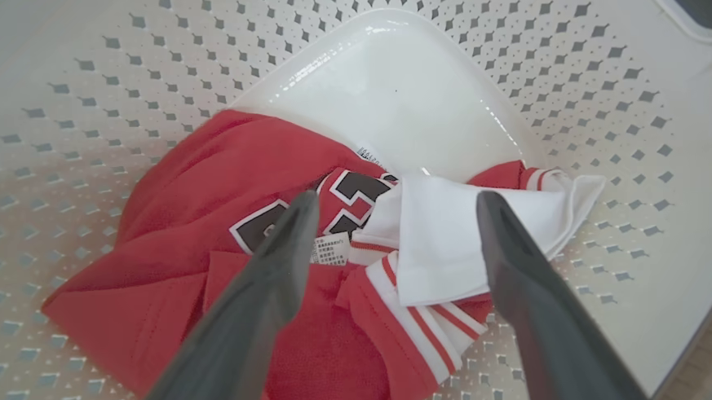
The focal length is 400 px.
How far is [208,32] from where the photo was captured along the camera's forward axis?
0.198m

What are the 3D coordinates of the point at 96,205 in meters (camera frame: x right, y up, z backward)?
(-0.137, -0.003, -0.222)

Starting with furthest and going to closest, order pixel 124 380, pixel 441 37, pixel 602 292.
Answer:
pixel 441 37 > pixel 124 380 > pixel 602 292

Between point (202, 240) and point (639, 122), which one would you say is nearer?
point (639, 122)

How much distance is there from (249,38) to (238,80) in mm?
28

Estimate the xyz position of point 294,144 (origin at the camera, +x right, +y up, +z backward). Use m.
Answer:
(-0.033, 0.031, -0.222)

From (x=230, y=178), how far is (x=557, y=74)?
0.589 feet

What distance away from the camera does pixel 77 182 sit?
0.204 m

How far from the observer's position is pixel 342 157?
22.7 centimetres

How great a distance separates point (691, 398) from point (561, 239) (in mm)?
92

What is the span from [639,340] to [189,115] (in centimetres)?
24.2

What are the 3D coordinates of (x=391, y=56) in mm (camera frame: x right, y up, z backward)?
(23, 93, -252)

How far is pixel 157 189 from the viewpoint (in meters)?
0.220

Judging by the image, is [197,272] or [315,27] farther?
[315,27]

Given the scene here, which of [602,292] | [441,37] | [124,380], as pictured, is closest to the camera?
[602,292]

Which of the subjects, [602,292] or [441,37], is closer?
[602,292]

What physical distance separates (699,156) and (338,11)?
20.1 cm

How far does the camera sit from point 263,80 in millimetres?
251

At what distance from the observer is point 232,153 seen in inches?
8.43

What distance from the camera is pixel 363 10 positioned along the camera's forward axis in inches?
9.45

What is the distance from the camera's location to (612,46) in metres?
0.164

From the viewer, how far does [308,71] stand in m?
0.261

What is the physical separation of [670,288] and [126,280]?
23.5 centimetres
